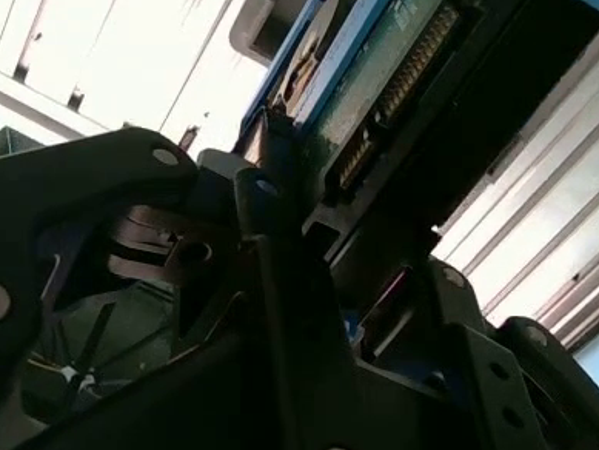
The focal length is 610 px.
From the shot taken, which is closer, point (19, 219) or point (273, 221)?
point (19, 219)

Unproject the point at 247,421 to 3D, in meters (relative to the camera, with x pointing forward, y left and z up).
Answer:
(0.074, 0.006, -0.024)

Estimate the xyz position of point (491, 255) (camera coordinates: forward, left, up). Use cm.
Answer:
(48.2, -15.0, -2.3)

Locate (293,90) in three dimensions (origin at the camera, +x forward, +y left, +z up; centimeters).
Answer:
(19.2, 0.2, 4.2)

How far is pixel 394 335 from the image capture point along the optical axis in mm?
125

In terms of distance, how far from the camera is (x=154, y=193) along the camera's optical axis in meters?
0.103

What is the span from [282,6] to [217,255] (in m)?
0.298

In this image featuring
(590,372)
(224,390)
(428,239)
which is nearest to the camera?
(224,390)

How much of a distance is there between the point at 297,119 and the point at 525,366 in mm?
84

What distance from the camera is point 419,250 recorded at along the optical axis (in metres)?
0.124

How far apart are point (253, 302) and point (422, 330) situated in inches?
1.69

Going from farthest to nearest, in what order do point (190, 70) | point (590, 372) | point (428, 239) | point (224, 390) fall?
point (590, 372), point (190, 70), point (428, 239), point (224, 390)

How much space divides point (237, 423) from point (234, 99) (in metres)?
0.364

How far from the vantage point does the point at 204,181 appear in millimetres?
115

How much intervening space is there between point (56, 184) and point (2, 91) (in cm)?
38.4

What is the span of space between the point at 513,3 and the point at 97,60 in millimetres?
360

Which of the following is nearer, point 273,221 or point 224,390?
point 224,390

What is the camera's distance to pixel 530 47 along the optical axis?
10.1 centimetres

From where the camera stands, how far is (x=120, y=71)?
0.410 meters

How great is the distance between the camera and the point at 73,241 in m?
0.093

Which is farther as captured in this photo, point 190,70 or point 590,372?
point 590,372

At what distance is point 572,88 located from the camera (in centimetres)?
40.8

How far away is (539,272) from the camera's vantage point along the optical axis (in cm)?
49.0
